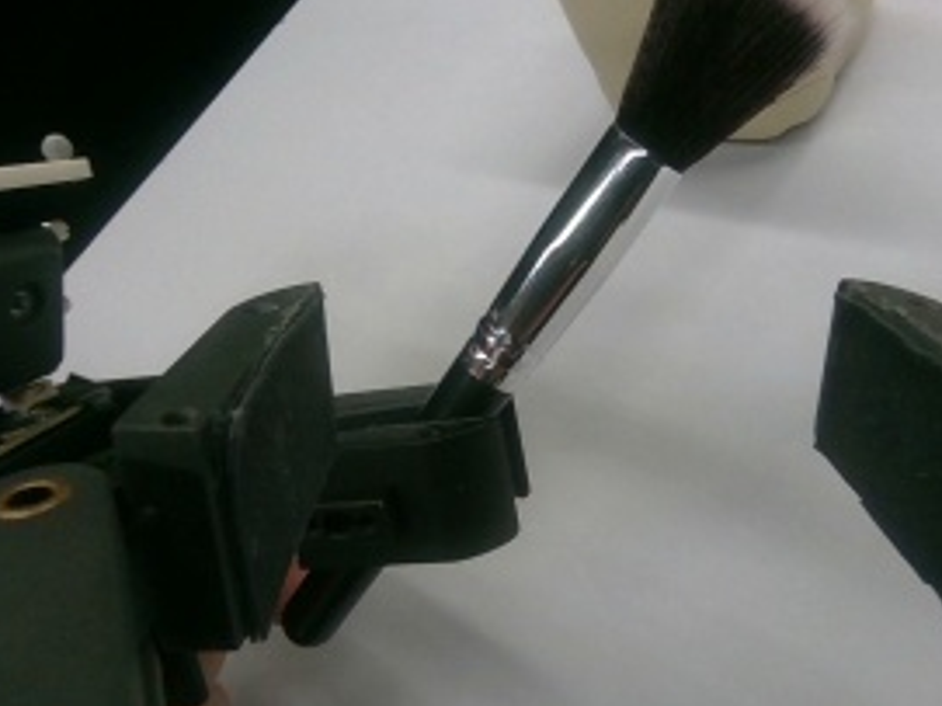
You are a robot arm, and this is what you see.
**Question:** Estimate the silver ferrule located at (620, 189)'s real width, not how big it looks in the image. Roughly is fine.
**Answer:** Around 13 mm.

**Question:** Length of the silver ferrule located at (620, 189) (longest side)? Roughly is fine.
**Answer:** Around 47 mm.

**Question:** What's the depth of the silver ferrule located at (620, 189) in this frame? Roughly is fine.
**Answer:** Around 119 mm.

